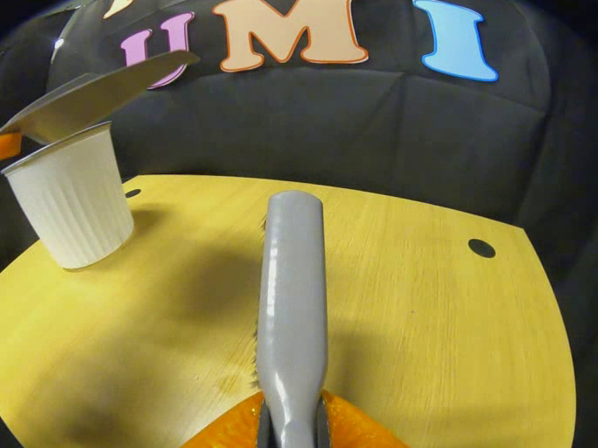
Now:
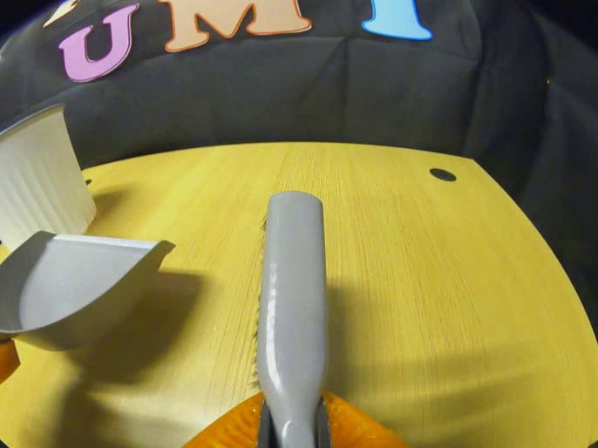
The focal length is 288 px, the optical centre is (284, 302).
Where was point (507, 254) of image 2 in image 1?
[514, 358]
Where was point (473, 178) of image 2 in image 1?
[515, 247]
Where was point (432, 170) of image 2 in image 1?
[474, 235]
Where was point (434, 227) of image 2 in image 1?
[441, 315]
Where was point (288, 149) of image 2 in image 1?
[327, 194]
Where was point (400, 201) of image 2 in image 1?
[417, 278]
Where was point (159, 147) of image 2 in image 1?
[209, 168]
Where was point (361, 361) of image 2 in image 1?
hidden
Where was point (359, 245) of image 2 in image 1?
[347, 327]
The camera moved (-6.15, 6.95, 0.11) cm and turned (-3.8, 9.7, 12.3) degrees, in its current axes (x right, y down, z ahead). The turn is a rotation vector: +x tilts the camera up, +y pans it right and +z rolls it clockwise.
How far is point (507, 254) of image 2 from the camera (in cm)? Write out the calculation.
Match in image 1: (514, 358)
Lens distortion: too large to triangulate
Depth ≈ 27.5 cm
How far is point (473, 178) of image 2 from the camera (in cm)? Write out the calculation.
Match in image 1: (515, 247)
Lens distortion: too large to triangulate
Depth ≈ 40.1 cm
